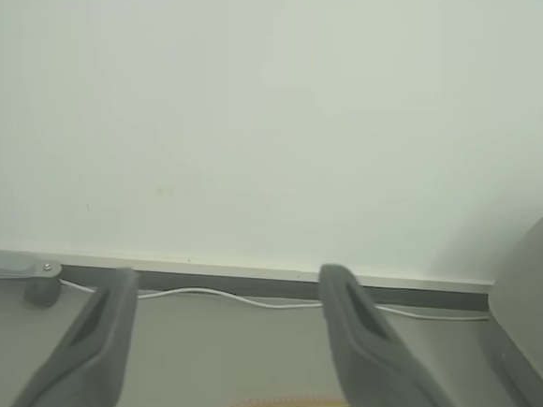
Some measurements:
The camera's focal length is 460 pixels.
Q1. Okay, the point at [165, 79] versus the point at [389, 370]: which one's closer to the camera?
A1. the point at [389, 370]

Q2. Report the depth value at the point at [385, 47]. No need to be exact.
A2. 71 centimetres

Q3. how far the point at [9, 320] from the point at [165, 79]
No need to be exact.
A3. 49 centimetres

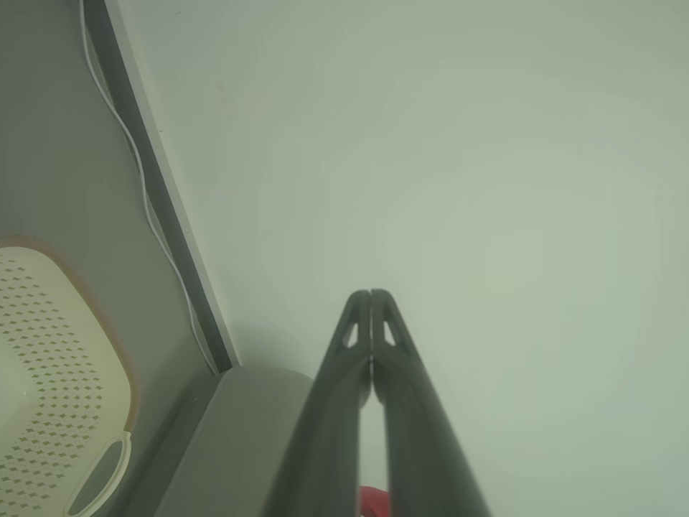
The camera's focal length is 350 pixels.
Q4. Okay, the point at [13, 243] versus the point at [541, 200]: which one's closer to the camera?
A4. the point at [13, 243]

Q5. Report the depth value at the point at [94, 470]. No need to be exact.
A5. 43 centimetres

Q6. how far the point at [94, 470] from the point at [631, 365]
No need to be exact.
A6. 111 centimetres

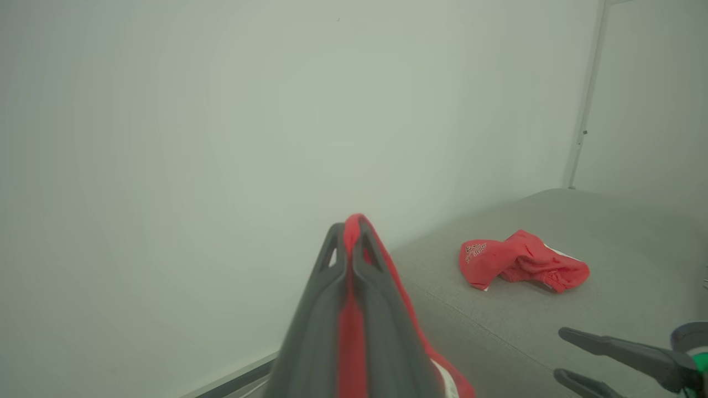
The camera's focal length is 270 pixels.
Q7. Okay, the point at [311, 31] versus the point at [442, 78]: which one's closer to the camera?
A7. the point at [311, 31]

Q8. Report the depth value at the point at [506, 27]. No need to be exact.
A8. 90 centimetres

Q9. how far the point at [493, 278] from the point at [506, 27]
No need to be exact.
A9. 89 centimetres

